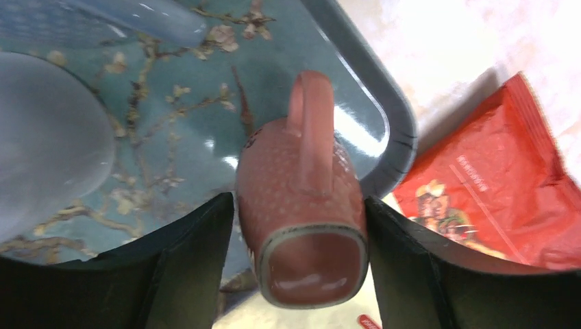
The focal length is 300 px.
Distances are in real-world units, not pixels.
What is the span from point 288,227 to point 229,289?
161 millimetres

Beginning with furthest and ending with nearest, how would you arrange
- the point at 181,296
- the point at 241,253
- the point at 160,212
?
1. the point at 241,253
2. the point at 160,212
3. the point at 181,296

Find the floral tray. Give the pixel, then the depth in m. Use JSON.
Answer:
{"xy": [384, 116], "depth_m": 0.181}

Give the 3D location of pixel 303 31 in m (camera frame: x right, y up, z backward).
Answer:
(0.005, 0.071, -0.157)

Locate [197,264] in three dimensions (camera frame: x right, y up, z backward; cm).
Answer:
(-3.2, -3.3, -9.8)

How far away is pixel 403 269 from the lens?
0.297 feet

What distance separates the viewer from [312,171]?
10.0 cm

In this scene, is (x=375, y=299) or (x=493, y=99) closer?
(x=493, y=99)

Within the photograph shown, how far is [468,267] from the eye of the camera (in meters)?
0.06

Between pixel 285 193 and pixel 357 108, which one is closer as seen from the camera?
pixel 285 193

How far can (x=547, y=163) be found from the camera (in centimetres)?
19.6

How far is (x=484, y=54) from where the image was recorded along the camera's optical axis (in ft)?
0.57

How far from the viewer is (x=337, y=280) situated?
0.341 feet

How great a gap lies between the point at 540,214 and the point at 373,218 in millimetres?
172

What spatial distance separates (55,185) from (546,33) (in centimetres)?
26.8

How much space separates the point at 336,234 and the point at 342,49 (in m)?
0.11

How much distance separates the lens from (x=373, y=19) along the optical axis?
161mm

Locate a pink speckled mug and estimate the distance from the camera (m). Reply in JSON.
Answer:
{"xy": [301, 178], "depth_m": 0.101}

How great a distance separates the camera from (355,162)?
0.19m
